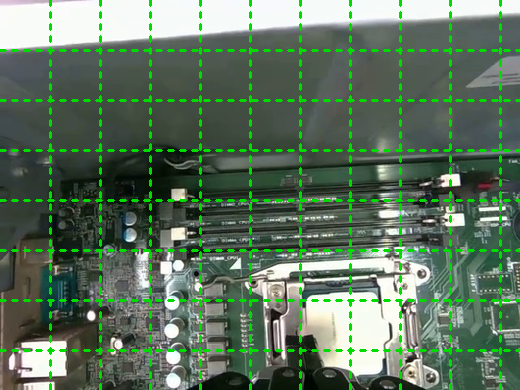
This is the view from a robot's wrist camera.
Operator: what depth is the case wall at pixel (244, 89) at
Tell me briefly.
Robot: Close to 3.3 inches.
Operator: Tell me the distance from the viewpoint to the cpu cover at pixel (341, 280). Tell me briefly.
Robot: 6.9 inches or so.
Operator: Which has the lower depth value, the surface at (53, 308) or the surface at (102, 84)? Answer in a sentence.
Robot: The nearer one is the surface at (102, 84).
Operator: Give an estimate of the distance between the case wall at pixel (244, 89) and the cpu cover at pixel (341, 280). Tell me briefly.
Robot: Roughly 5.0 inches in a straight line.
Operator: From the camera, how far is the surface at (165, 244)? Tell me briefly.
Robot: 7.0 inches from the camera.
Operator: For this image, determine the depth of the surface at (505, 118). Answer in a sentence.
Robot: That's 4.6 inches.
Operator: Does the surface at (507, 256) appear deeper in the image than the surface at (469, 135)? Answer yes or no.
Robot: yes
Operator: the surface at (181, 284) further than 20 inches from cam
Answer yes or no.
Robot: no
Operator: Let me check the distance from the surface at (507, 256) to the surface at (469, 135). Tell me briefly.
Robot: Roughly 3.4 inches.
